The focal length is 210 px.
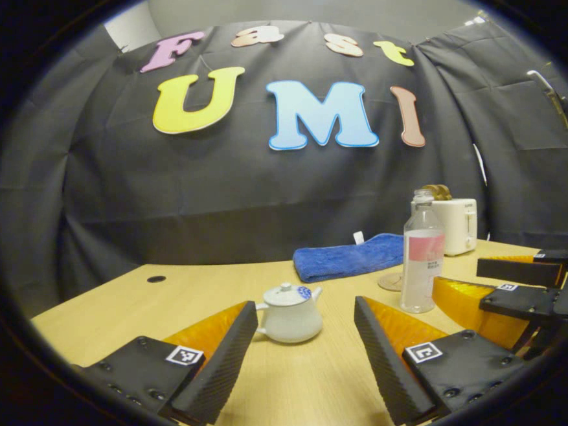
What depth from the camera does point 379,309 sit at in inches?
4.19

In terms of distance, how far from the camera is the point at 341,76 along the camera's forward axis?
64.7cm

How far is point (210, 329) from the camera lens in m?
0.092

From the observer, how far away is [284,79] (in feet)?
2.087

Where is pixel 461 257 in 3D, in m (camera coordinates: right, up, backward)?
(0.473, -0.139, -0.392)

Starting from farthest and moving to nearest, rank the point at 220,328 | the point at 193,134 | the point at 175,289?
the point at 193,134
the point at 175,289
the point at 220,328

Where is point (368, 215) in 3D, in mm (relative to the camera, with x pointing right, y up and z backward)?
(283, -8, -656)

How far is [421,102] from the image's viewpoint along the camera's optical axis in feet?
2.172

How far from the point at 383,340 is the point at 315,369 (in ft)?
0.528

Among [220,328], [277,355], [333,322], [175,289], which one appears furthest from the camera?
[175,289]

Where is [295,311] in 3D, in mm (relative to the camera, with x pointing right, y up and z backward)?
(11, -137, -226)

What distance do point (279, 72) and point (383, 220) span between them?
2.482 feet

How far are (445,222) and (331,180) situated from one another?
1.259 feet

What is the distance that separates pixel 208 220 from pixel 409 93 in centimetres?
102.0

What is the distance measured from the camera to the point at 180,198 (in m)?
0.619

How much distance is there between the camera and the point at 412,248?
238 mm

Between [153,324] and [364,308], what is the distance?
351 millimetres

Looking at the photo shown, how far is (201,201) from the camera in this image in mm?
625

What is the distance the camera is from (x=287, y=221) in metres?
0.642

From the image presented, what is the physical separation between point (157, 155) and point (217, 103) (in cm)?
29.2

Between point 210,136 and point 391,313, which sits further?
point 210,136

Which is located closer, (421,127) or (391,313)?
(391,313)

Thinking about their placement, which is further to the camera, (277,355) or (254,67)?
(254,67)
